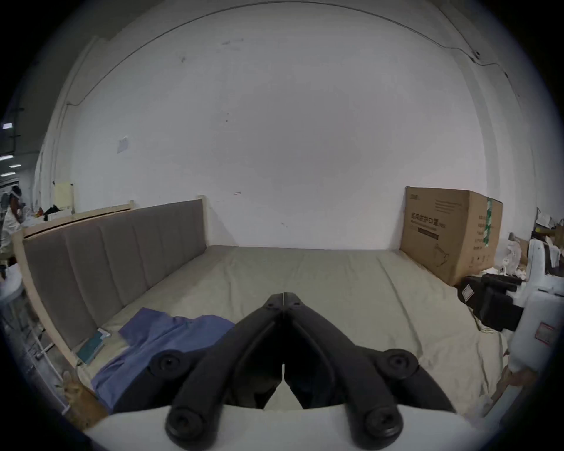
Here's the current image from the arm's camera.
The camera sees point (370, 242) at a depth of 113.6 centimeters.
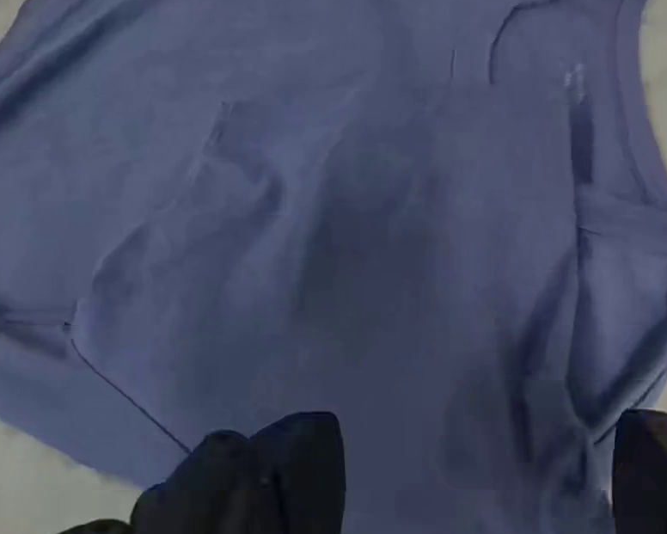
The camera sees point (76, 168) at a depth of 28.6 centimeters.
